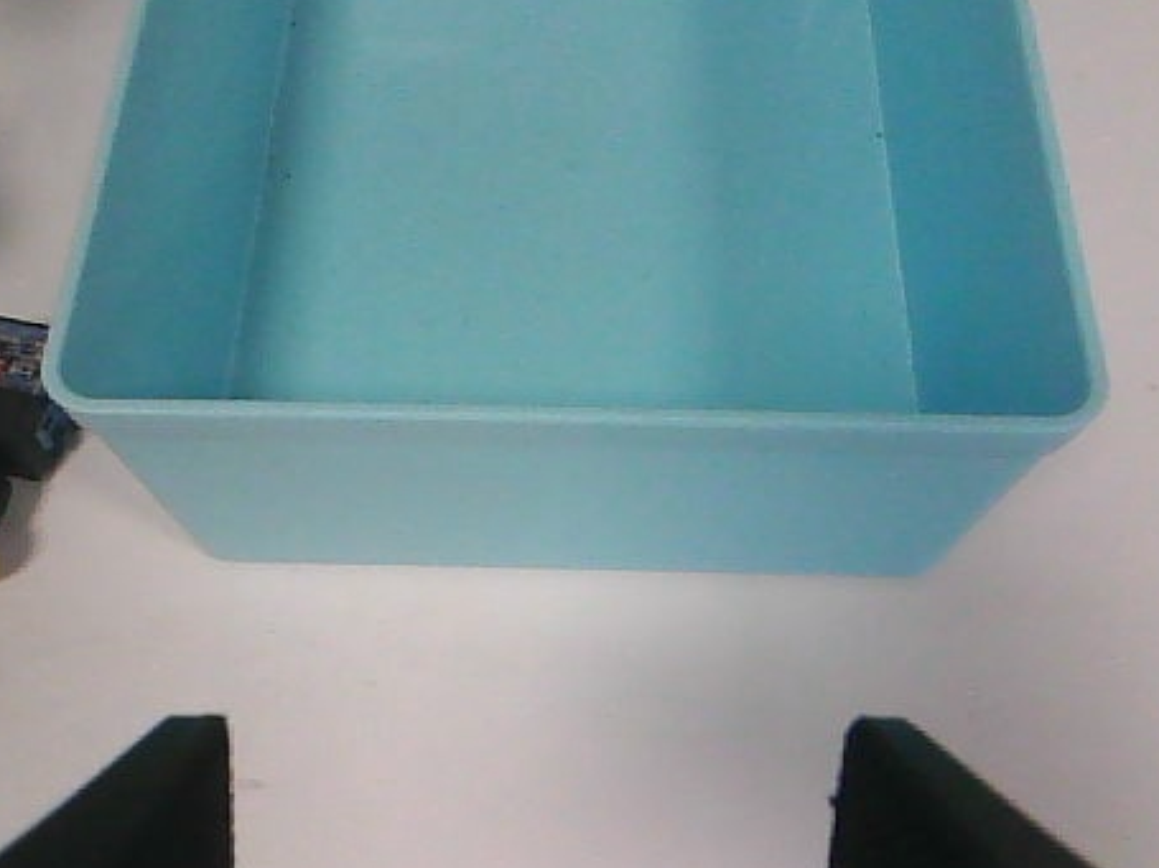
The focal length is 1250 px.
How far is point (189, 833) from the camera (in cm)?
10.1
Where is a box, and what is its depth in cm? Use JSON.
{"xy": [515, 243], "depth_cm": 41.5}
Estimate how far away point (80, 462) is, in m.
0.384
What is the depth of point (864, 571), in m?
0.358
